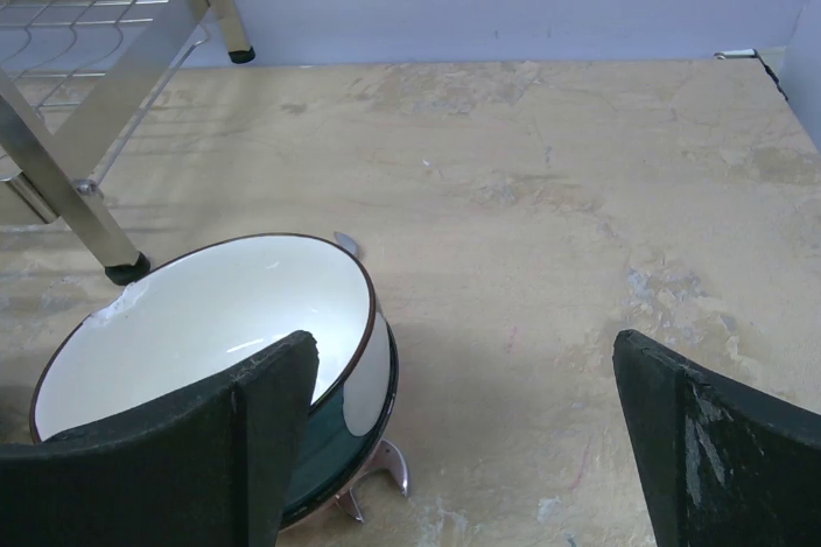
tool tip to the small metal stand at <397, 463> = 10.7 cm
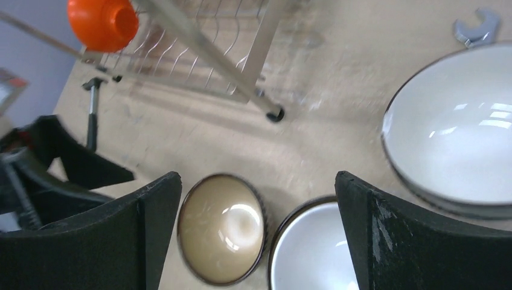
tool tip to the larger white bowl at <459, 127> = 14.5 cm
